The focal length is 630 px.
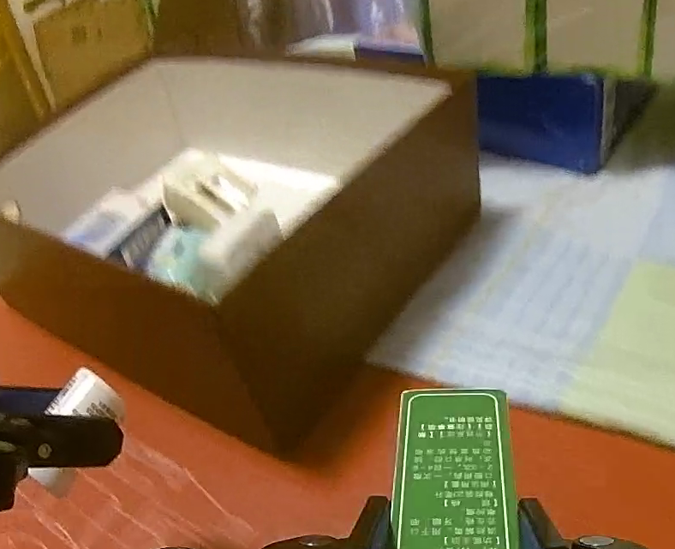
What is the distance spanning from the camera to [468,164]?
1.399 feet

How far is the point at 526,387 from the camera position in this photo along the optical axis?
0.337 m

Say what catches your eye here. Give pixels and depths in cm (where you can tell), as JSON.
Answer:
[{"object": "blue box", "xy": [548, 119], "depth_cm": 48.2}, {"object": "flat green-and-white medicine box", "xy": [451, 539], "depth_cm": 11.9}, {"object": "brown box", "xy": [250, 333], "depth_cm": 28.7}, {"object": "bottle", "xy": [83, 406]}]

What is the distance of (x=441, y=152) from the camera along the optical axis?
1.281 ft

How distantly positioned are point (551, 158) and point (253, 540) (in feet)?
1.227

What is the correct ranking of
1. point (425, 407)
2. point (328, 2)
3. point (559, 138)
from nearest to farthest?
1. point (425, 407)
2. point (559, 138)
3. point (328, 2)

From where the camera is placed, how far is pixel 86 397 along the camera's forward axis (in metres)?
0.228

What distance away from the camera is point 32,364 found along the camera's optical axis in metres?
0.443

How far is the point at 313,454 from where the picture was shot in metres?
0.336

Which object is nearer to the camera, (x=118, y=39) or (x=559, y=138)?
(x=559, y=138)

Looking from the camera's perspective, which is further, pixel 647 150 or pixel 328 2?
pixel 328 2

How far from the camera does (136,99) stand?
58.5 centimetres

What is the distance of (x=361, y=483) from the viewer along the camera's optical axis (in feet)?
1.035

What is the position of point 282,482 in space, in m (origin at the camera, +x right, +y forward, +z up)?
(-0.031, 0.324, -0.108)

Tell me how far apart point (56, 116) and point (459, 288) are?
380mm

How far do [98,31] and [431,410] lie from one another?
4.386 feet

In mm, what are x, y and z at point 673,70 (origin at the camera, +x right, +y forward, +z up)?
(244, 420, 163)

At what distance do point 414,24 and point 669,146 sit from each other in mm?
261
